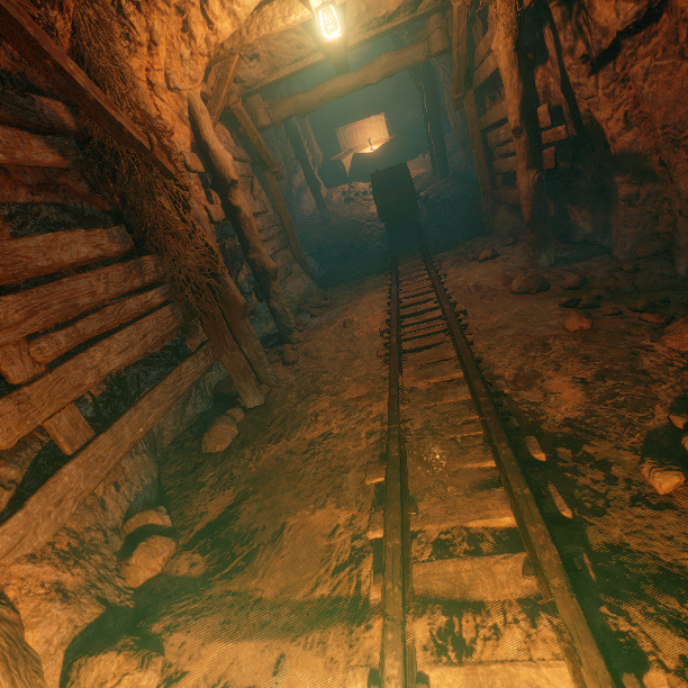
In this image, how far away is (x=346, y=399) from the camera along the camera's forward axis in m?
3.49

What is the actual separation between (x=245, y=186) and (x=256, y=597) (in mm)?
7107

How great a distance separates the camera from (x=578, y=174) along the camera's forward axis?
5.36 meters

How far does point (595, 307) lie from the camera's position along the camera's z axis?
3.62 meters

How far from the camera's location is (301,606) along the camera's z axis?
1883mm

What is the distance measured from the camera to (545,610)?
58.6 inches

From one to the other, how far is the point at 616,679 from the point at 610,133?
16.7 ft

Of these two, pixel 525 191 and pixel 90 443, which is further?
pixel 525 191

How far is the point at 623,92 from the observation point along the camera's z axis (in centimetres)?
371

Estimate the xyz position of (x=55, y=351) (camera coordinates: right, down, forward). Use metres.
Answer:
(-1.87, 0.05, 2.35)

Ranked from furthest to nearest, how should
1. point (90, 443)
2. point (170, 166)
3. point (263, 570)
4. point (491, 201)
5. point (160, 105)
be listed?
point (491, 201), point (160, 105), point (170, 166), point (90, 443), point (263, 570)

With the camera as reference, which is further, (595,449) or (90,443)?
(90,443)

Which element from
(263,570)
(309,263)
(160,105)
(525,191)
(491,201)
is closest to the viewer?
(263,570)

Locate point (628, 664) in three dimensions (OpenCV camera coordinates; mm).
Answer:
(1026, 1155, 1279)

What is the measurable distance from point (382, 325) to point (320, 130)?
13762 mm

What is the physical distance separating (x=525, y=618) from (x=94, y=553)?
248cm

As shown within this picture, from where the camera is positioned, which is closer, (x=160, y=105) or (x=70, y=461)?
(x=70, y=461)

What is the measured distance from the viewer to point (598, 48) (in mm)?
3650

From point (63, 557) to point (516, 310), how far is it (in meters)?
4.59

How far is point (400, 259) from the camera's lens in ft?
28.5

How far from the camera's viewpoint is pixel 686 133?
10.6 feet

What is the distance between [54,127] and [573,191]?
6433 mm

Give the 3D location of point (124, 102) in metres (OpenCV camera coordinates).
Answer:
(-1.97, -2.17, 3.26)
